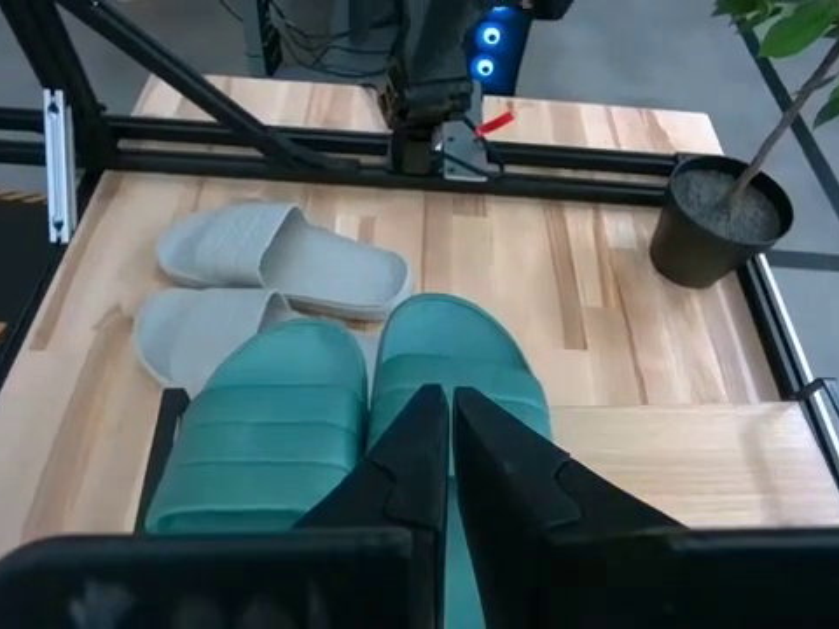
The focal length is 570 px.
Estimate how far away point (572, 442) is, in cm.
35.0
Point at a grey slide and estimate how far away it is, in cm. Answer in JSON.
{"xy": [249, 243], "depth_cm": 53.1}
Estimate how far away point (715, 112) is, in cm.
223.5
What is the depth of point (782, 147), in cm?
214.6
